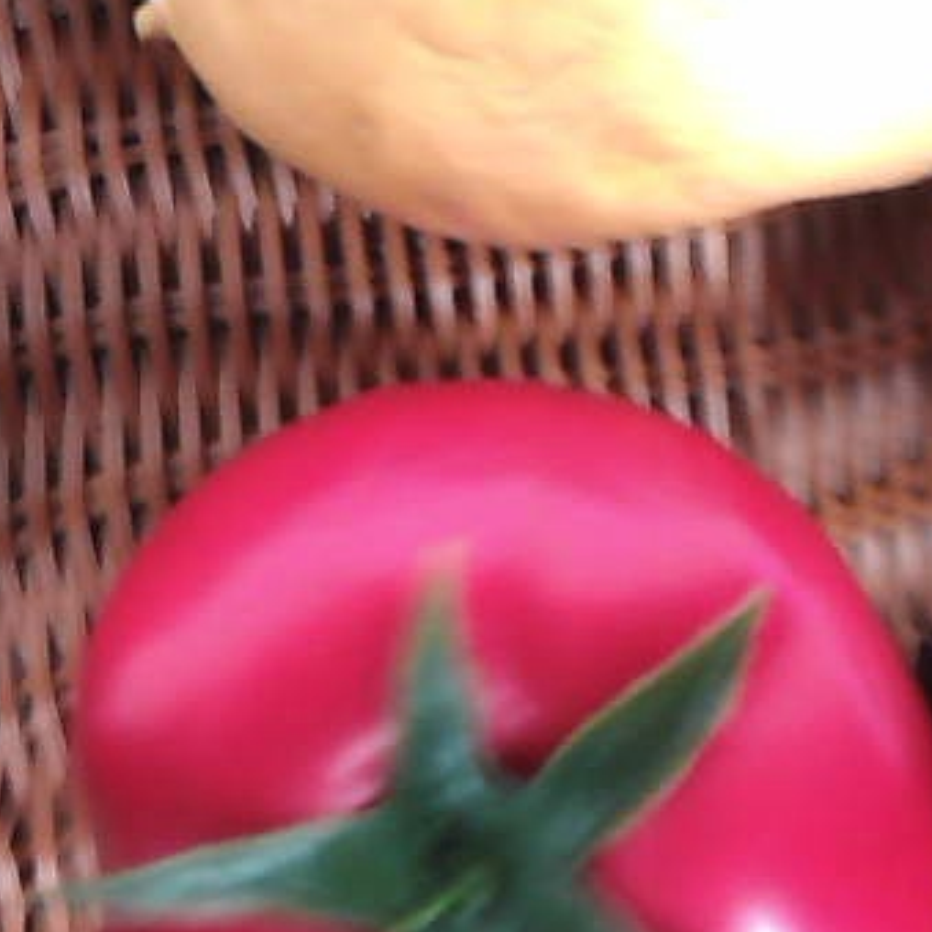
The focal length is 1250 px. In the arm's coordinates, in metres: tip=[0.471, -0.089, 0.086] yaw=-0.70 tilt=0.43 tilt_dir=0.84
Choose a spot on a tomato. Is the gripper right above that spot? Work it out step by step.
Tomato: pixel (509, 732)
Spot straight below the gripper: (470, 673)
Offset right in the image ≈ 0.002 m
Offset up in the image ≈ -0.001 m
Image right, in the arm's axes = (cos(yaw), sin(yaw)) = (cos(-0.70), sin(-0.70)) = (0.765, -0.644)
Image up, in the arm's axes = (-sin(yaw), cos(yaw)) = (0.644, 0.765)
Move = offset right * image right + offset up * image up = 0.002 * (0.765, -0.644) + (-0.001) * (0.644, 0.765) = (0.001, -0.002) m
New position = tip + move = (0.471, -0.089) + (0.001, -0.002) = (0.472, -0.091) m
Length of the move = sqrt(0.001^2 + (-0.002)^2) = 0.002 m
Lined up (within 0.02 m)? 0.002 < 0.02, so yes
